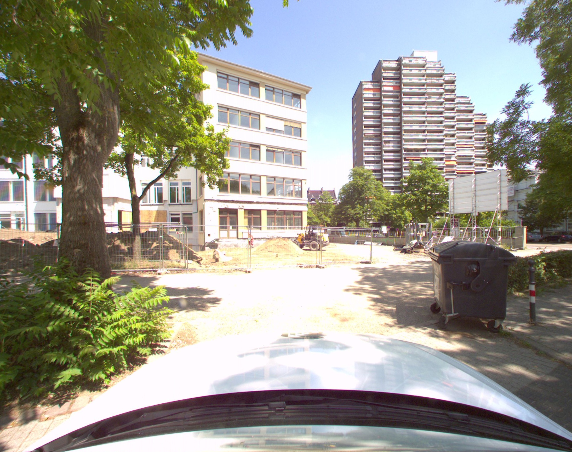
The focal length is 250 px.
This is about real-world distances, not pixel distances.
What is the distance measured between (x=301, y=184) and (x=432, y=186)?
54.3ft

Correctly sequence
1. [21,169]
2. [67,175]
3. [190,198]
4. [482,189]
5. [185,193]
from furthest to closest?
[190,198] > [185,193] > [482,189] > [67,175] > [21,169]

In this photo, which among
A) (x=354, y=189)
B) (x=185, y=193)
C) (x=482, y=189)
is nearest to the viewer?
(x=482, y=189)

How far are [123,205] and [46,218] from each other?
11.6m

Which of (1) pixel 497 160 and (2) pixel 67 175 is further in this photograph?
(1) pixel 497 160

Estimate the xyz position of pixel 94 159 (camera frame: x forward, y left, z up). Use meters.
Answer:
(3.56, 2.55, 0.87)

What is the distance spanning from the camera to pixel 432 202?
100ft

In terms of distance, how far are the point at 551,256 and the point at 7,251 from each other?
20125 mm

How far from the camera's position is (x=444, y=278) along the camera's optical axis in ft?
13.3

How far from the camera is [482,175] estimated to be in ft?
74.0

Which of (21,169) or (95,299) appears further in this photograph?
(95,299)

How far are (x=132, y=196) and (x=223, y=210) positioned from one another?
11.7m

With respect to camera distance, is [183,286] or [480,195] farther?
[480,195]

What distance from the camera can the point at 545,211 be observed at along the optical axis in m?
32.9

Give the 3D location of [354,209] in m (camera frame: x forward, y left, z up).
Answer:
(43.04, -11.91, 2.86)

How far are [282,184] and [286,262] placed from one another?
66.7ft

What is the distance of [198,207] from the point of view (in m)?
33.7

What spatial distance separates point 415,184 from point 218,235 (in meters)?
25.7

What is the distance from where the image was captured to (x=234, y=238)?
30.3 metres

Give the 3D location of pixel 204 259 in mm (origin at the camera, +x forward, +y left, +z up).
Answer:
(17355, 5493, -2249)

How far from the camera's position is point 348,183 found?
42.0 metres

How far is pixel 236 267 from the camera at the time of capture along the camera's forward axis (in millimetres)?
12605

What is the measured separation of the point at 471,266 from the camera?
386 cm
